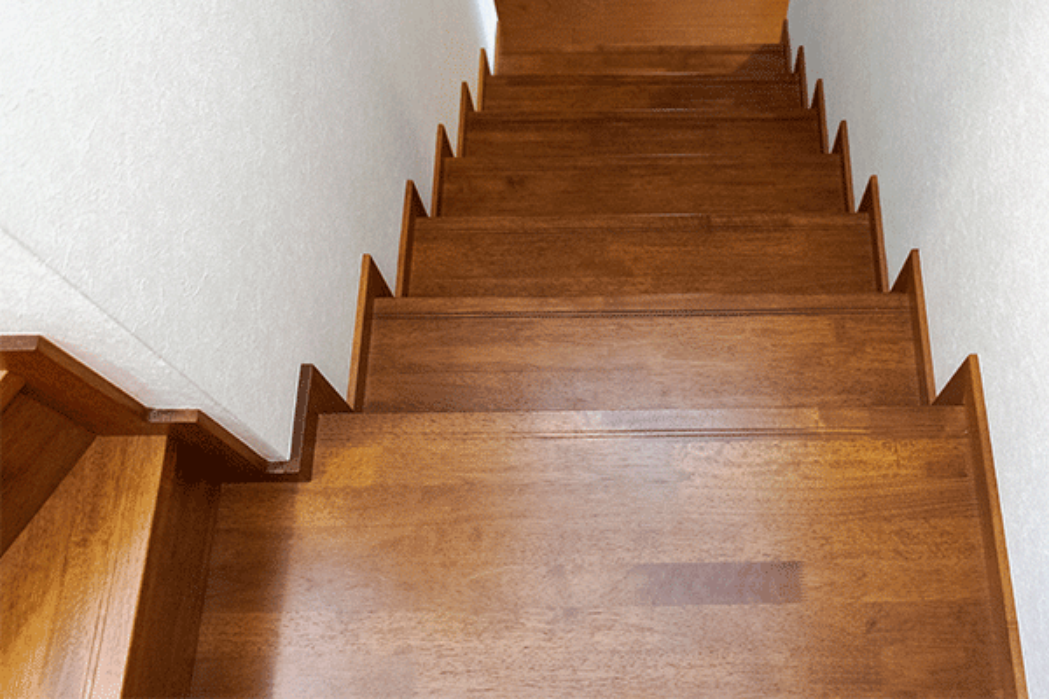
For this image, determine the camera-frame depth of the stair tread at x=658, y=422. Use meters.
Its depth is about 1.432 meters.
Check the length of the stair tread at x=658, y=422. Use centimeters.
That's around 76.0 centimeters.
